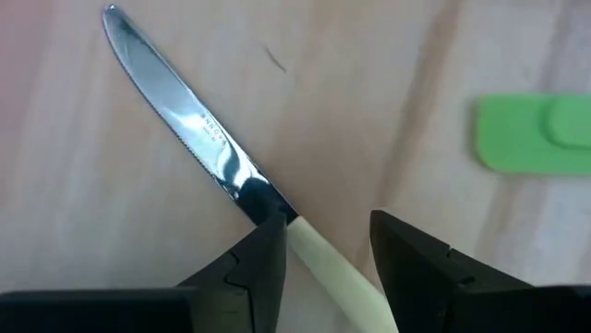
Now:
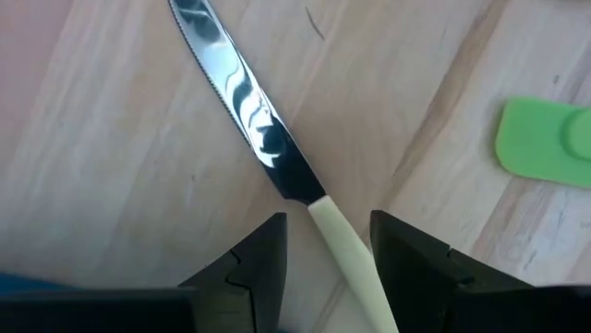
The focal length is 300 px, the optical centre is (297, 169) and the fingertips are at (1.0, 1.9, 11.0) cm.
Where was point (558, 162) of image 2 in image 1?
[545, 154]
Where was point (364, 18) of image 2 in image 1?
[322, 45]
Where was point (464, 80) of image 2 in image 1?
[433, 86]
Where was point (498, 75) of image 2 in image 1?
[466, 77]
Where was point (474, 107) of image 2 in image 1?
[447, 112]
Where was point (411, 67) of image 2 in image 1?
[376, 82]
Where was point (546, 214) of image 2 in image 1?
[544, 209]
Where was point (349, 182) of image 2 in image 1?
[333, 207]
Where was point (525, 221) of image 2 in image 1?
[524, 220]
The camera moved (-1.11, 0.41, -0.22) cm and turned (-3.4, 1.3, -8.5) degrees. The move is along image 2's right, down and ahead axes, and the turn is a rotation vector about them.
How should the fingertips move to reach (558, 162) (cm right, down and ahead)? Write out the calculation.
In image 1: (545, 154)
Lens distortion: small
Without the rotation = (545, 154) rotated by (3.4, -1.3, 8.5) degrees = (535, 172)
Disparity in x = 535 − 558 = -23 px
Pixels from centre = 535 − 297 = 238 px
Depth = (focal length × move right − pixels from centre × move ahead) / disparity = (300 × (-1.11) − 238 × (-0.22)) / (-23) = (-333 − (-52.36)) / (-23) = -280.64 / (-23) = 12.2 cm
Right of the camera = (x − centre x) × depth / focal length = (558 − 297) × 12.2 / 300 = 10.6 cm
Down from the camera = (y − centre y) × depth / focal length = (162 − 169) × 12.2 / 300 = -0.3 cm
Offset = (right, down, depth) − fingertips = (10.6, -0.3, 12.2) − (1.0, 1.9, 11.0) = (9.6, -2.2, 1.2) cm
Would closing now pinch that exact spot? no
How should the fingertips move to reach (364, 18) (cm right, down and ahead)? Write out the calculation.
In image 1: (322, 45)
Lens distortion: small
Without the rotation = (322, 45) rotated by (3.4, -1.3, 8.5) degrees = (336, 29)
Disparity in x = 336 − 364 = -28 px
Pixels from centre = 336 − 297 = 39 px
Depth = (focal length × move right − pixels from centre × move ahead) / disparity = (300 × (-1.11) − 39 × (-0.22)) / (-28) = (-333 − (-8.58)) / (-28) = -324.42 / (-28) = 11.6 cm
Right of the camera = (x − centre x) × depth / focal length = (364 − 297) × 11.6 / 300 = 2.6 cm
Down from the camera = (y − centre y) × depth / focal length = (18 − 169) × 11.6 / 300 = -5.8 cm
Offset = (right, down, depth) − fingertips = (2.6, -5.8, 11.6) − (1.0, 1.9, 11.0) = (1.6, -7.7, 0.6) cm
Would closing now pinch that exact spot? no
